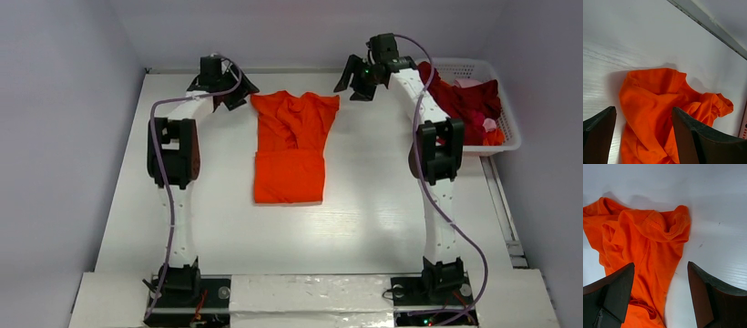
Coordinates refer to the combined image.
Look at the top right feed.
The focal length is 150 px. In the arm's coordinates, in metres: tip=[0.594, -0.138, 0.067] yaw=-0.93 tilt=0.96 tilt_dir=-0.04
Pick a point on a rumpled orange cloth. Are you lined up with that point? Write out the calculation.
Rumpled orange cloth: at (652, 114)
Going straight down, the gripper lands at: (628, 104)
Gap right in the image ≈ 0.049 m
Gap up in the image ≈ -0.028 m
Image right, in the arm's axes = (cos(yaw), sin(yaw)) = (cos(-0.93), sin(-0.93)) = (0.598, -0.802)
Image up, in the arm's axes = (-sin(yaw), cos(yaw)) = (0.802, 0.598)
Move = gap right * image right + gap up * image up = 0.049 * (0.598, -0.802) + (-0.028) * (0.802, 0.598) = (0.007, -0.056) m
Goal = tip + move = (0.594, -0.138) + (0.007, -0.056) = (0.601, -0.194) m
Length of the move = sqrt(0.007^2 + (-0.056)^2) = 0.056 m
Lined up (within 0.02 m)? 0.056 >= 0.02, so no
